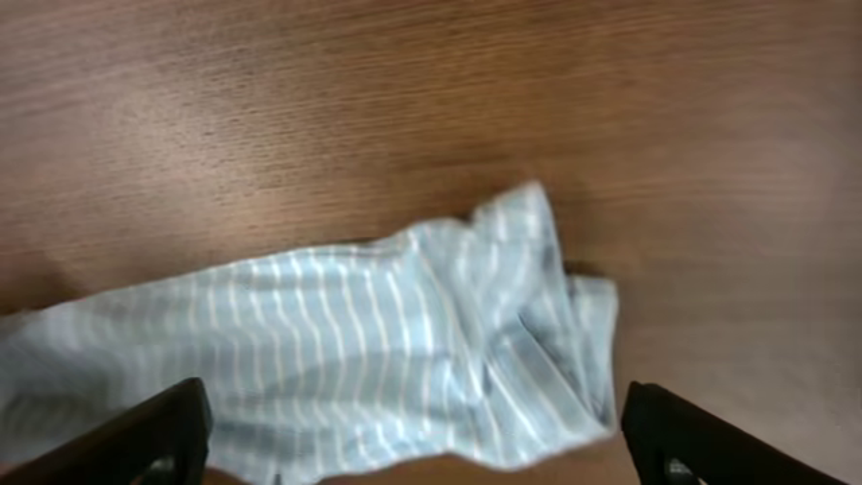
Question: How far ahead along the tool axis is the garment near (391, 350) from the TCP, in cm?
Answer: 8.5 centimetres

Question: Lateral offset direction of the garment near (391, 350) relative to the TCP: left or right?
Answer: Left

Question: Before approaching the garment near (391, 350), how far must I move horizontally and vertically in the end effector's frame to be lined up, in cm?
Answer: Left 1.6 centimetres, then down 5.4 centimetres

